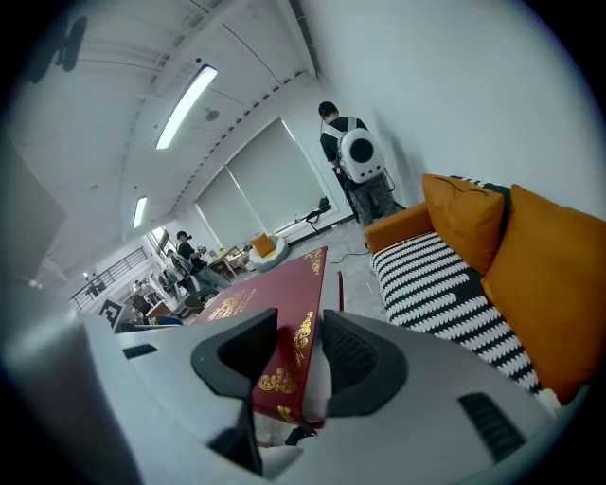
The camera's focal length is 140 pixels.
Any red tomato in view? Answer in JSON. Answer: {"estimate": false}
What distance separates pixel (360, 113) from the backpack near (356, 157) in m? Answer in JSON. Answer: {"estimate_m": 1.27}
